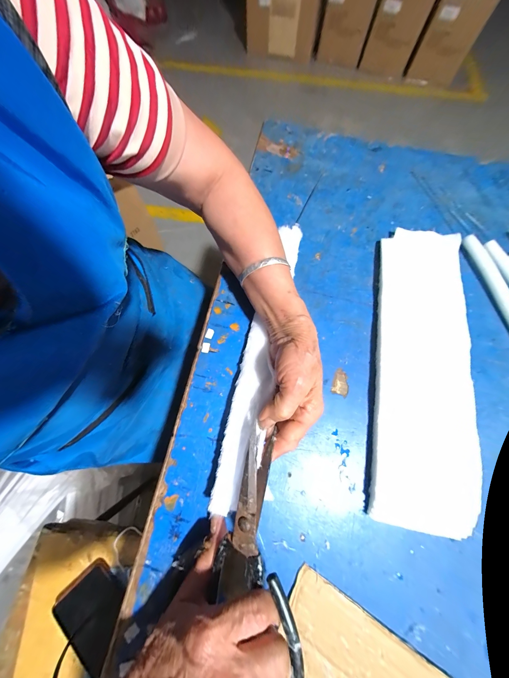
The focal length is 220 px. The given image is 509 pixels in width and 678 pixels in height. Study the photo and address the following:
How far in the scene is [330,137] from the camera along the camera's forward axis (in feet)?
1.324

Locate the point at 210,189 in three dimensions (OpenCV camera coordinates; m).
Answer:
(-0.047, -0.158, 0.233)

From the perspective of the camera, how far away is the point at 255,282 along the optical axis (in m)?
0.235

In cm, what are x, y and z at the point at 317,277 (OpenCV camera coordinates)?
(9.0, -8.8, 31.4)

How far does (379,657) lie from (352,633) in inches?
0.95

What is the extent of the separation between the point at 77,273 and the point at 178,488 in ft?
0.713

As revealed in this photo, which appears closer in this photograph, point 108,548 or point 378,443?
point 378,443

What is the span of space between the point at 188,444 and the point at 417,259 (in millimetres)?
384

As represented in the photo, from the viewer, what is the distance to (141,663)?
0.510 feet

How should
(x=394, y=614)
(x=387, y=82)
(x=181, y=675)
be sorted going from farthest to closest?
(x=387, y=82)
(x=394, y=614)
(x=181, y=675)

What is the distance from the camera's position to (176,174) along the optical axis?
210 millimetres

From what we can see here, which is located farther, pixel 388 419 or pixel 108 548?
pixel 108 548

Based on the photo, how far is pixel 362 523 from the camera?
0.220 m

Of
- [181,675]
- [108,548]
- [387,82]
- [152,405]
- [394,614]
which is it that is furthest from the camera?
[387,82]

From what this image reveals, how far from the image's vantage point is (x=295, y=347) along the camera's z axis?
0.647 ft

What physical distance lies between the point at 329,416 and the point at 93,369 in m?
0.257

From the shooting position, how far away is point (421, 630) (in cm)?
19.4

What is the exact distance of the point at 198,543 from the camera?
0.190 meters

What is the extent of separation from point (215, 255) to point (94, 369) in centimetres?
109.5

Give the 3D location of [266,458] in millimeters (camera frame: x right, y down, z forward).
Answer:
(10, 103, 189)

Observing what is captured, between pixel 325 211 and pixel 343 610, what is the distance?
47.3 centimetres

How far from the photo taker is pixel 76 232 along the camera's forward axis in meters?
0.164

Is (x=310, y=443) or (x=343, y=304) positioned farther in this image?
(x=343, y=304)
